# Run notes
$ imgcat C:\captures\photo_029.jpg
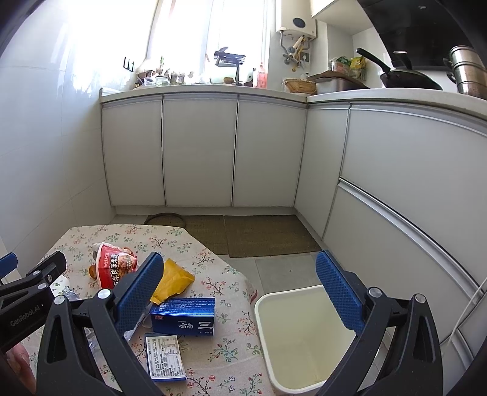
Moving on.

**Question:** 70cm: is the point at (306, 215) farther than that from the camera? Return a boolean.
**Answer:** True

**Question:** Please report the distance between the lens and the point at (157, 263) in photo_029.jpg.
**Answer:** 9.5cm.

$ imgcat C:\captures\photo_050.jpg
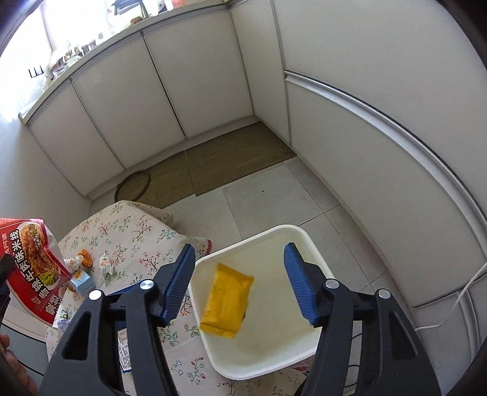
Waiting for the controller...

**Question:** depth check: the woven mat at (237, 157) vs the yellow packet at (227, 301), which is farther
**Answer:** The woven mat.

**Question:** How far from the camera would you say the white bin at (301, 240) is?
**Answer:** 31.2cm.

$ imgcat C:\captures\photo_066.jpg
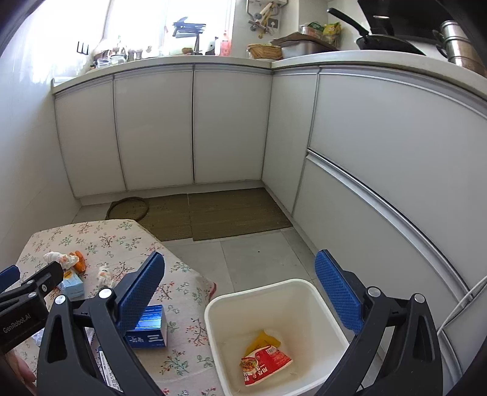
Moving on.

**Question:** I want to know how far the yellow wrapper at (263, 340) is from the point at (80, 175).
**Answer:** 118.1cm.

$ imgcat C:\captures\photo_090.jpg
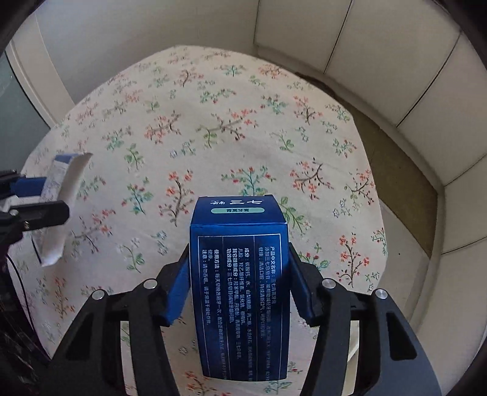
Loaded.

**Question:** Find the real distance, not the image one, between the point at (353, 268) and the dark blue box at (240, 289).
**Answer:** 15.1cm.

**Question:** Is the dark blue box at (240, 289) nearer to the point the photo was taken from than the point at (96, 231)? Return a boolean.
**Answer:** True

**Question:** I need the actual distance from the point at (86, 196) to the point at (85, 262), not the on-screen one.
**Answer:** 8.5cm.

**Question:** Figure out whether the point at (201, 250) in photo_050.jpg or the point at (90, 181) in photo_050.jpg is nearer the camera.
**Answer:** The point at (201, 250) in photo_050.jpg.

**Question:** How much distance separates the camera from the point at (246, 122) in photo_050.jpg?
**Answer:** 102.2cm.

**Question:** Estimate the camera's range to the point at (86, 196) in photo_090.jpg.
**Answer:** 18.3cm.

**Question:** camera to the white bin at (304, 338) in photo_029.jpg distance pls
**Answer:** 41.4cm.

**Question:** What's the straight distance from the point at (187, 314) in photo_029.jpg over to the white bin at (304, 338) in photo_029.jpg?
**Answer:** 38.6cm.

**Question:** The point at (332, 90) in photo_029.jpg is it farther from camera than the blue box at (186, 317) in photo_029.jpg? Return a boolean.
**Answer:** True

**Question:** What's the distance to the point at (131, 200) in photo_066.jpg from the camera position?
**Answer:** 99.8cm.

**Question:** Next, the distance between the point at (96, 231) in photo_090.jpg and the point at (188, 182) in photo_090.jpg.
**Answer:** 12.7cm.

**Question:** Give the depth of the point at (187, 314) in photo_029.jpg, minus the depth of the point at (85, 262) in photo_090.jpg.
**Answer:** 9.7cm.

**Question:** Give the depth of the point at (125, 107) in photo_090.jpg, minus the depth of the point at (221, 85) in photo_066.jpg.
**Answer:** -54.7cm.

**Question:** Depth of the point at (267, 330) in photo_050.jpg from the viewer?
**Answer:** 36.0cm.

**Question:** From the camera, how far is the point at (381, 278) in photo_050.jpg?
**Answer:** 41.8cm.

